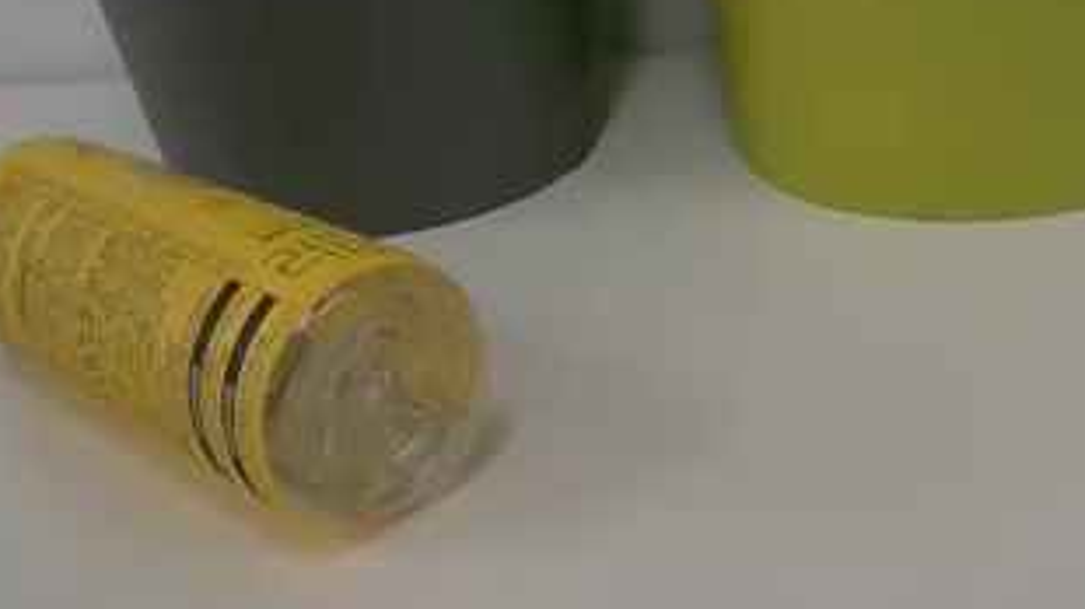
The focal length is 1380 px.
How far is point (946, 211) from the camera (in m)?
0.41
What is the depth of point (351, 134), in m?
0.43
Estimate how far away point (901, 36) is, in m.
0.39
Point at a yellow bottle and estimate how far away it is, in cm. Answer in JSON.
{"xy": [285, 358], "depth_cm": 27.7}
